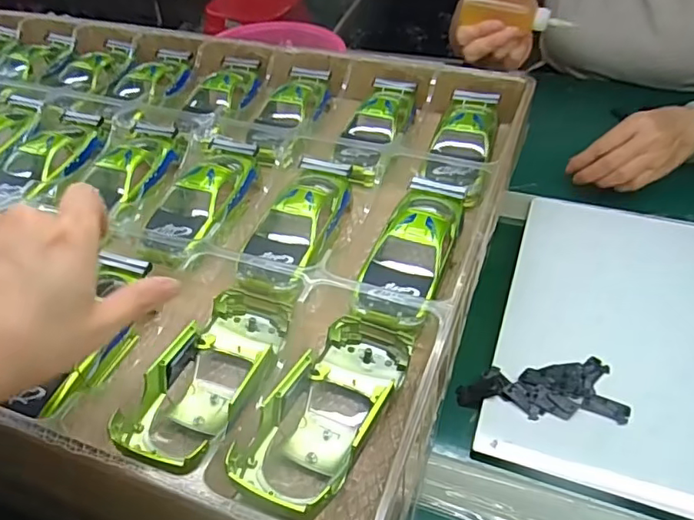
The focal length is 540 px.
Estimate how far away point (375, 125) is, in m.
0.466
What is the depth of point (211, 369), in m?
0.291
